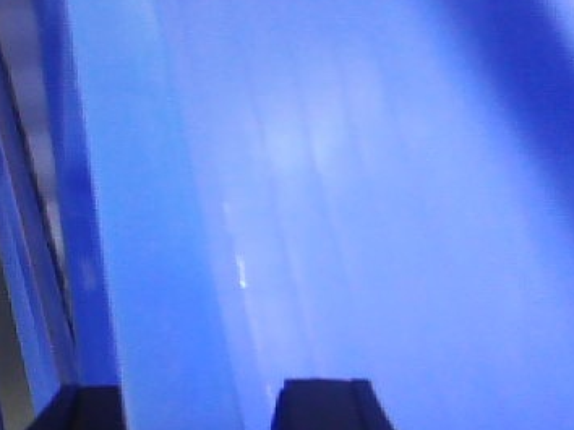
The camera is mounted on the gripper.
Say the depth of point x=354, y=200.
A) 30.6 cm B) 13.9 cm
A)
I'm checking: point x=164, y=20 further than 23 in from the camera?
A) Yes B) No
B)
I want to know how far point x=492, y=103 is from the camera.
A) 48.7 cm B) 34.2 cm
B)
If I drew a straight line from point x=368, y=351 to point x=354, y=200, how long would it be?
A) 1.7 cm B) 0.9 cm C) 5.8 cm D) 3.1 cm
C)
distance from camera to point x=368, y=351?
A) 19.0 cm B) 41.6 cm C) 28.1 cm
C)
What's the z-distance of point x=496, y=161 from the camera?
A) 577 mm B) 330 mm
B)
